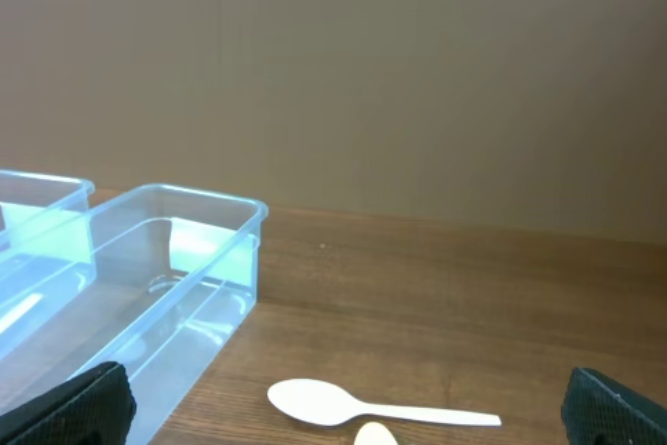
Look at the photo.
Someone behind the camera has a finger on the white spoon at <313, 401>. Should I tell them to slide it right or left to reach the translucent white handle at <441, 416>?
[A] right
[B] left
A
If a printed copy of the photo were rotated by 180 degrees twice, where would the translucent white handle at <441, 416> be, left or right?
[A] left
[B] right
B
